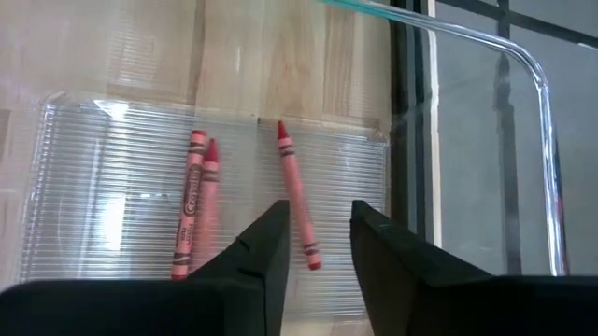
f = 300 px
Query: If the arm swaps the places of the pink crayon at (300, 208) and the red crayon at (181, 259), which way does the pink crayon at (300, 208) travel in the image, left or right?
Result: left
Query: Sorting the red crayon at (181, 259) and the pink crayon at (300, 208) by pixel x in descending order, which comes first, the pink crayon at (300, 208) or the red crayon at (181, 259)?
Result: the pink crayon
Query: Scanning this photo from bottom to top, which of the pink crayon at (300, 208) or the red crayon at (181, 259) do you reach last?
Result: the pink crayon
